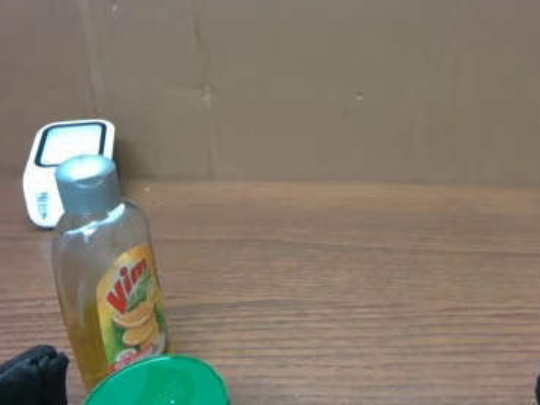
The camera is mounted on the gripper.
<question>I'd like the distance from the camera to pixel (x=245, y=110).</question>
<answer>61.0 centimeters</answer>
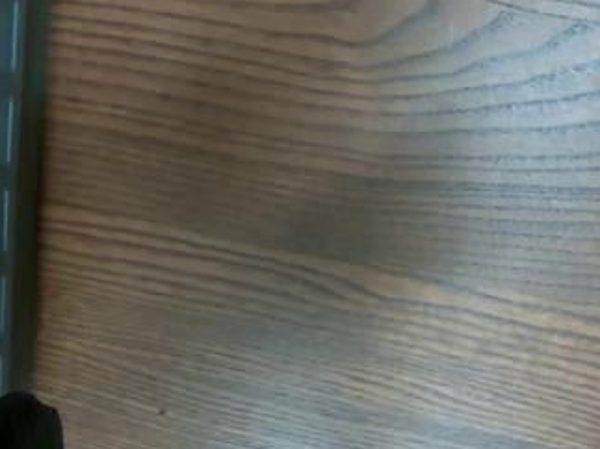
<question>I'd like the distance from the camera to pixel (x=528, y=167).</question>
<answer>26.0 centimeters</answer>
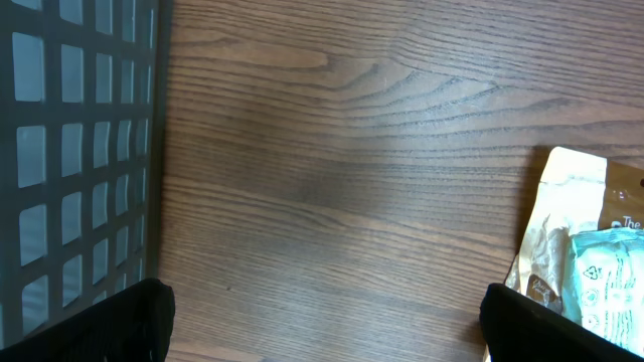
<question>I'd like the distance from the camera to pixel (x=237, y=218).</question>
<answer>29.2 centimeters</answer>
